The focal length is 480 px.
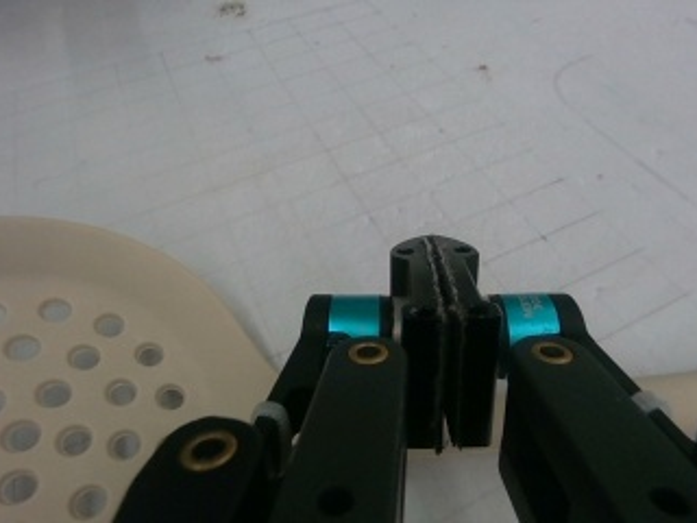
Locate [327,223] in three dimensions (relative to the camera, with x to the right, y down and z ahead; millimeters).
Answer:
(-7, -13, 169)

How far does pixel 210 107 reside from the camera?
22.1 cm

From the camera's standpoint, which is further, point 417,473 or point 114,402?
point 114,402

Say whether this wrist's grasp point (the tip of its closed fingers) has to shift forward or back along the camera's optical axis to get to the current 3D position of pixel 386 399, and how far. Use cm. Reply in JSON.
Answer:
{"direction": "back", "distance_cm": 5.3}

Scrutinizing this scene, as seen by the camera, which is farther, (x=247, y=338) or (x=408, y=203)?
(x=408, y=203)

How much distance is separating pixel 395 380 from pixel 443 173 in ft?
0.430

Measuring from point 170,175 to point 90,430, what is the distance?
0.101 metres

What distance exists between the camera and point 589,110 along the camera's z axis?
19.5cm

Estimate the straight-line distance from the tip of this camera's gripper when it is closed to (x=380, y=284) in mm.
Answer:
39

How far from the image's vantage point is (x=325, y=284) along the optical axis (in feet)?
0.500

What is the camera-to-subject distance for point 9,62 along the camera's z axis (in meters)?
0.264

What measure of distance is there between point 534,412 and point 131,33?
0.977ft

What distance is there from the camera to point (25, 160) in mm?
209

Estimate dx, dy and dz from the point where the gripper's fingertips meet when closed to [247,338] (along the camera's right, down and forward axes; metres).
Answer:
(-0.044, 0.015, 0.021)

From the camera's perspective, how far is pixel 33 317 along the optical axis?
0.149 meters

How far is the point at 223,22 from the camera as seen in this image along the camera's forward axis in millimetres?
273

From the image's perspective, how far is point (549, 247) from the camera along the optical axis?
0.501 ft

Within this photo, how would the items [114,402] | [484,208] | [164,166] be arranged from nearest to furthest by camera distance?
[114,402]
[484,208]
[164,166]

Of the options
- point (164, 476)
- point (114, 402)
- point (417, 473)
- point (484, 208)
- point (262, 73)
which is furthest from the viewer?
point (262, 73)

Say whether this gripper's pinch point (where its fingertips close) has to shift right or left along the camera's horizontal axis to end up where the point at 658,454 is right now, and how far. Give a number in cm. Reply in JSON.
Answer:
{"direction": "right", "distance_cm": 1.6}

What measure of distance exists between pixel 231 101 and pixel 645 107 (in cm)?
18.3

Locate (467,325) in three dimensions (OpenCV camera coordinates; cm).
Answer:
(1.8, 1.0, 7.2)

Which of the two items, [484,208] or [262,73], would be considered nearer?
[484,208]

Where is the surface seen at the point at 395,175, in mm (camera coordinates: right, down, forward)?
(18, -33, 181)

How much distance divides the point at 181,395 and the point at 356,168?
0.103m

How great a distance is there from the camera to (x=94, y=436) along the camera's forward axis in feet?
0.427

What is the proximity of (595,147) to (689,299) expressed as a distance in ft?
0.238
